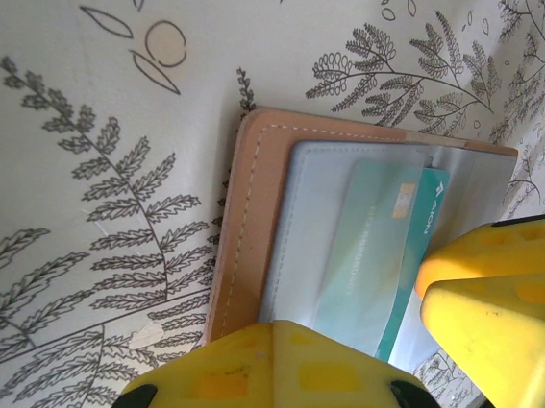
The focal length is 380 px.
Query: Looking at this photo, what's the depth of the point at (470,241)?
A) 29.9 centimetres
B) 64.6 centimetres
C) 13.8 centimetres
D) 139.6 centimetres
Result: C) 13.8 centimetres
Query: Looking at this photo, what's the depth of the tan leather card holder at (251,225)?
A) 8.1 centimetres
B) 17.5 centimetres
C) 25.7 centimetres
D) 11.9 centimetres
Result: A) 8.1 centimetres
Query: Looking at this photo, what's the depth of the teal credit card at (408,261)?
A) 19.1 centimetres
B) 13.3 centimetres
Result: B) 13.3 centimetres
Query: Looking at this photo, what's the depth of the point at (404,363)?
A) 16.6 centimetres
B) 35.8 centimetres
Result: A) 16.6 centimetres
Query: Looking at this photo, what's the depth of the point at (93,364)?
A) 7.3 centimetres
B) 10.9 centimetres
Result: A) 7.3 centimetres
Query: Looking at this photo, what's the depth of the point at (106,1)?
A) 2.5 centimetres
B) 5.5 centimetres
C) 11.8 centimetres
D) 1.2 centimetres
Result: B) 5.5 centimetres
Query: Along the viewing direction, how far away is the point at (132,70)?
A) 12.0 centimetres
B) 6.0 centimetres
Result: B) 6.0 centimetres
